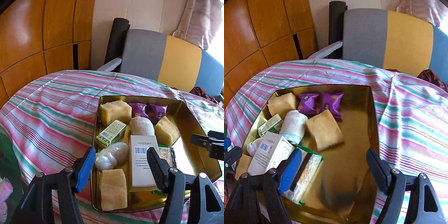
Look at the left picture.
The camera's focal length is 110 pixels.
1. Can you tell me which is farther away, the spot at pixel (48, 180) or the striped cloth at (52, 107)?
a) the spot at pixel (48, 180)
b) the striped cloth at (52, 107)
b)
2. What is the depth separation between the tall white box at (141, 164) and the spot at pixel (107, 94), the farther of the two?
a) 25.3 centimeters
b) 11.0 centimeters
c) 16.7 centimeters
a)
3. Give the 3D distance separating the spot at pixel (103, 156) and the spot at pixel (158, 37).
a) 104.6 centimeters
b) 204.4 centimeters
a)
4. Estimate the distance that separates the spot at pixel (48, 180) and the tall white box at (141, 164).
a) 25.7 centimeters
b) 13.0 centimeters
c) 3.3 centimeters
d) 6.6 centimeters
b)
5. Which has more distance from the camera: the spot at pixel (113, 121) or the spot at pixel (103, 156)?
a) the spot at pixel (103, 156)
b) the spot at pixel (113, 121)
b)
